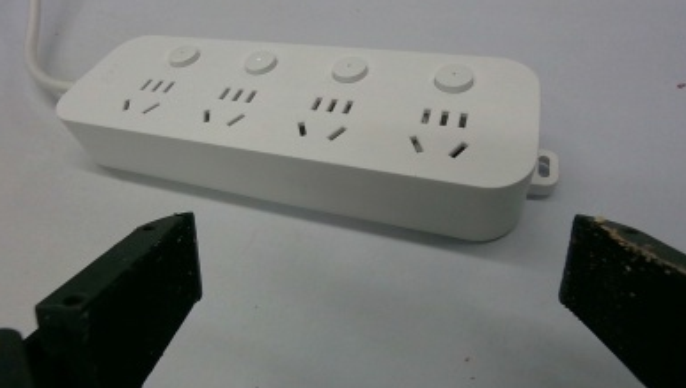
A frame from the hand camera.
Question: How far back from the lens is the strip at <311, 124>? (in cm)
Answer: 14.6 cm

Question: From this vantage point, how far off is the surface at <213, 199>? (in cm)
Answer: 17.3 cm

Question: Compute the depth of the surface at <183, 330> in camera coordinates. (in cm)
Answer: 13.8 cm

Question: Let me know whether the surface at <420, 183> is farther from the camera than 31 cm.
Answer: no

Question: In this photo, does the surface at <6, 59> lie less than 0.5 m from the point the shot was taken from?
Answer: yes

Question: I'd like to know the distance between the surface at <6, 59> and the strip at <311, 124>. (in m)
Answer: 0.266 m

